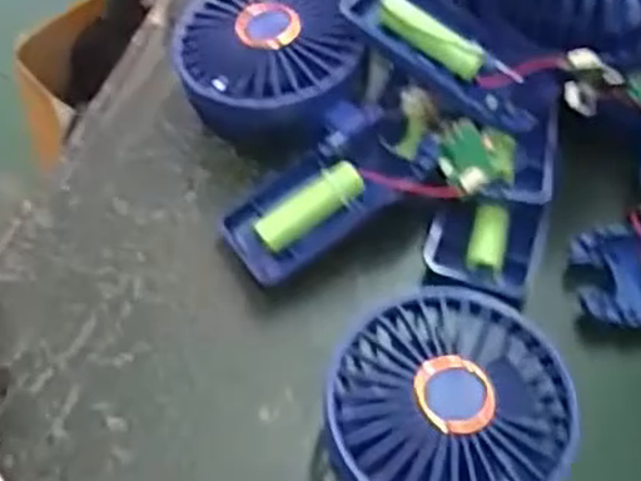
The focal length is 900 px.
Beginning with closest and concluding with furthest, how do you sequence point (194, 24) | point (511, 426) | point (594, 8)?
point (511, 426) → point (594, 8) → point (194, 24)

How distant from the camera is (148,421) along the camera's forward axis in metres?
0.35

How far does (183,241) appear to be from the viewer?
39.7 cm

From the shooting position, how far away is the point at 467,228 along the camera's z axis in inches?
15.57

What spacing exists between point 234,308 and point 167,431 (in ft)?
0.19

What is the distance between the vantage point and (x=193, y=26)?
0.41 meters

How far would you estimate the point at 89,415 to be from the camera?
35.3 cm

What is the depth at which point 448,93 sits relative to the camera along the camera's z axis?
378 millimetres

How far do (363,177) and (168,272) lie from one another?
3.65 inches

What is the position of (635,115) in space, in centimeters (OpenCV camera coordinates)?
(14.1, -5.6, 39.8)

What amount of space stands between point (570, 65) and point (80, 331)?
0.23 m

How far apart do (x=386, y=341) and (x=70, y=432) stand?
0.411ft

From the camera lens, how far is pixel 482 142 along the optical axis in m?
0.38

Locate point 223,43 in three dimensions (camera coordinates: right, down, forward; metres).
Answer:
(-0.044, -0.089, 0.405)

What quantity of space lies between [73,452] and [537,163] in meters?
0.22

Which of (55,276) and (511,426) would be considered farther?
(55,276)

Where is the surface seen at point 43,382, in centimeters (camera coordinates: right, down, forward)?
(-10.8, 5.5, 35.9)

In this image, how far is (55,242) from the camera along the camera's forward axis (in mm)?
395

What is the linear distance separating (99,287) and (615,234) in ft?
0.73

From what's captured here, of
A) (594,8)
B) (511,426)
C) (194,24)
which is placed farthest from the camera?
(194,24)

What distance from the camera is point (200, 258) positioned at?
0.40 metres

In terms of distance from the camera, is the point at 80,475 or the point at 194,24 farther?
the point at 194,24
